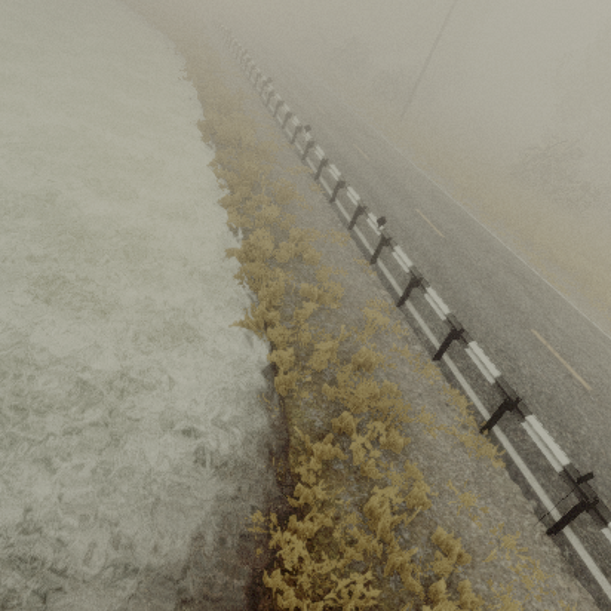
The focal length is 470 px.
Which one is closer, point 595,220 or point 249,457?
point 249,457

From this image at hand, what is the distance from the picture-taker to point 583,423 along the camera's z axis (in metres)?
9.90

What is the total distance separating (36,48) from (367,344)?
23.0 meters

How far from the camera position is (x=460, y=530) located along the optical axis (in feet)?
22.5

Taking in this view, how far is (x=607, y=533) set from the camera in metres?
6.81

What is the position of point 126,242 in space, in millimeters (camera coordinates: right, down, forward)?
(-4316, -1484, 11413)

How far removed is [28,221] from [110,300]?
3.29 m

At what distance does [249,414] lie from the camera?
25.6 ft

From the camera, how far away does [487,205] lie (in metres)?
23.1

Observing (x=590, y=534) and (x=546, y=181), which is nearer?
(x=590, y=534)

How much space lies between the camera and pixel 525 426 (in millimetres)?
8341

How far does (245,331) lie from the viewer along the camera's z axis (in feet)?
31.5

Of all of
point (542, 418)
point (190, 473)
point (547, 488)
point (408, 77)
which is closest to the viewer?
point (190, 473)

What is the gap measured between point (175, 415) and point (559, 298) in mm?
13658

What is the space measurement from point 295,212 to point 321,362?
7448mm

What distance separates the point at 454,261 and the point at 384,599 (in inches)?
449

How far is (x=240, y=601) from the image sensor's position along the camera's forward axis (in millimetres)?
5245

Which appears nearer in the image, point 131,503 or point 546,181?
point 131,503

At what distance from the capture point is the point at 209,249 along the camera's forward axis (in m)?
12.3

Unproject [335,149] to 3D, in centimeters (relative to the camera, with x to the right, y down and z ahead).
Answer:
(136, -712, 2231)

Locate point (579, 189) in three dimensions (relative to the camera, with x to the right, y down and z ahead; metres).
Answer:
(15.73, -6.61, 28.20)

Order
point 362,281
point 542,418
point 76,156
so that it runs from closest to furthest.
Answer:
point 542,418, point 362,281, point 76,156
